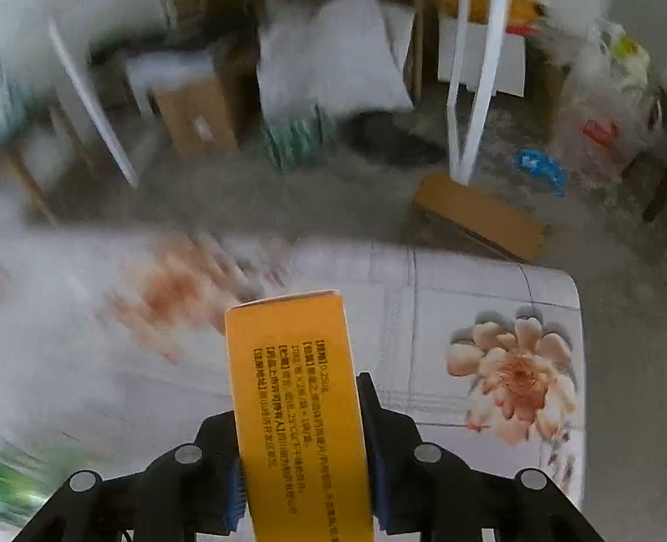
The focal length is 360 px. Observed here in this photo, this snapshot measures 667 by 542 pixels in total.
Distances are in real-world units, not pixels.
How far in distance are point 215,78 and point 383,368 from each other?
1.023 meters

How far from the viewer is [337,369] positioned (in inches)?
3.45

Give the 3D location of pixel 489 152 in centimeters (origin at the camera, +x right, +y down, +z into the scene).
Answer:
(54.5, -41.1, 110.9)

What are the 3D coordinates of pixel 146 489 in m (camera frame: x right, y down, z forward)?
(-0.039, 0.046, 0.057)

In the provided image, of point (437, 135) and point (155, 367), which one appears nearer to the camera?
point (155, 367)

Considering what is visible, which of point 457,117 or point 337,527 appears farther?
point 457,117

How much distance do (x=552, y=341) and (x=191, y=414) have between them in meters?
0.278

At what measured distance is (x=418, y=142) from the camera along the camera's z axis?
115.6 cm

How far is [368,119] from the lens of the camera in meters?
1.238

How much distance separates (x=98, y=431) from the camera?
0.693 feet

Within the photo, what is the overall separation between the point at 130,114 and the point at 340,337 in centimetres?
183.0

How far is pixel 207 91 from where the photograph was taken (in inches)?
37.99

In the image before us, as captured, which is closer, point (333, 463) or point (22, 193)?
point (333, 463)

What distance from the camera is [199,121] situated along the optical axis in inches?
41.50

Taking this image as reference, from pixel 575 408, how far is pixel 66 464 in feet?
1.312

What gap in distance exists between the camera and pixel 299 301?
9.4cm

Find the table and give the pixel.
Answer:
(485,294)

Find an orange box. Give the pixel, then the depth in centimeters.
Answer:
(298,382), 8.6 centimeters

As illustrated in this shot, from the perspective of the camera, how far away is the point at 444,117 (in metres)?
1.239
